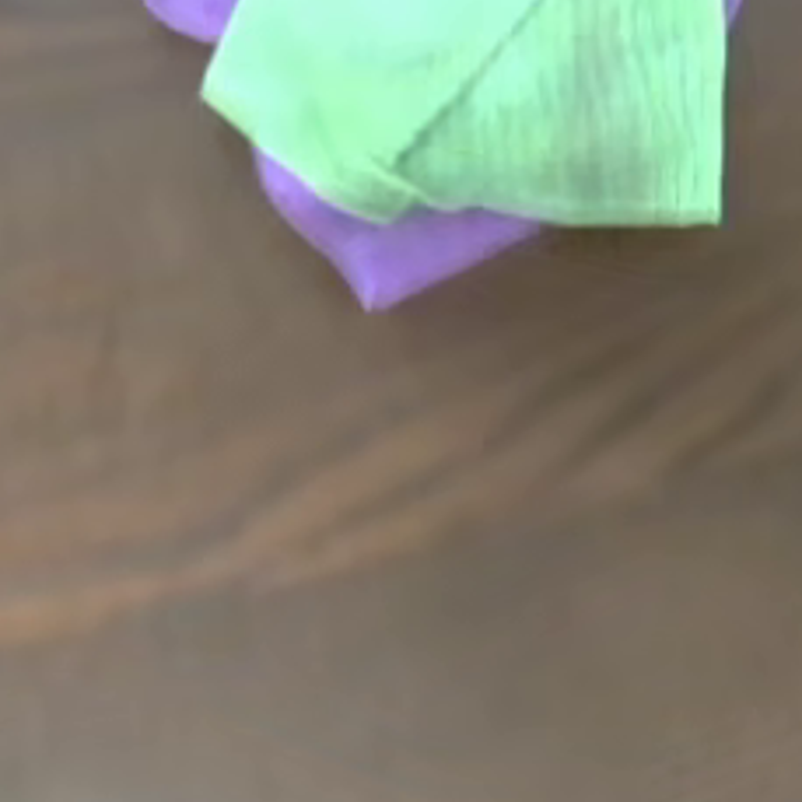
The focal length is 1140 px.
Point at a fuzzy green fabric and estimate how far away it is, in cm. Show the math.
Location: (471, 54)
Edges: (236, 17), (723, 17)
Span in pixels = 723 - 236 = 487 px
True span: about 17.3 cm
Depth = focal length * true span / span in pixels = 1140 * 17.3 / 487 = 40.5 cm
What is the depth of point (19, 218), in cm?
40.7
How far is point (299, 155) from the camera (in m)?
0.390
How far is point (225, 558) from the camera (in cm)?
36.6
